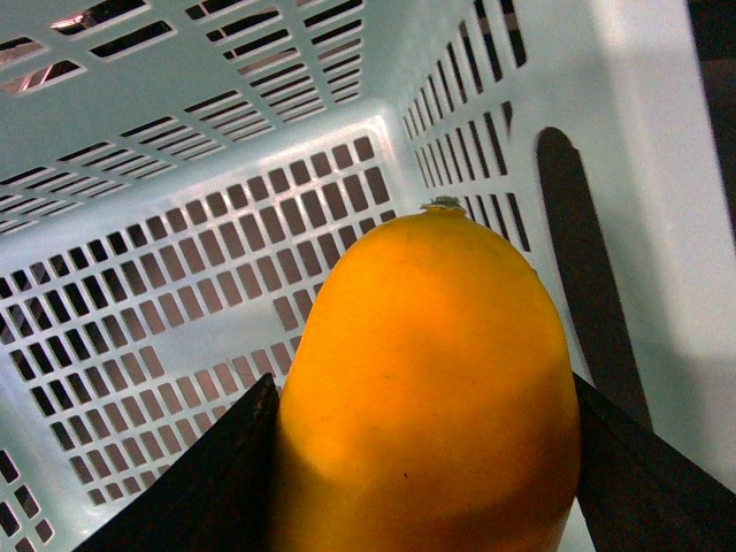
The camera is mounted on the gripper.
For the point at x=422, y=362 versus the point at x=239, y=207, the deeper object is the point at x=239, y=207.
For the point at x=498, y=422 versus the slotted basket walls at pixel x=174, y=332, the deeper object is the slotted basket walls at pixel x=174, y=332.
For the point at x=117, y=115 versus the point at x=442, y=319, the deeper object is the point at x=117, y=115.
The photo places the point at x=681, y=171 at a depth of 9 centimeters.
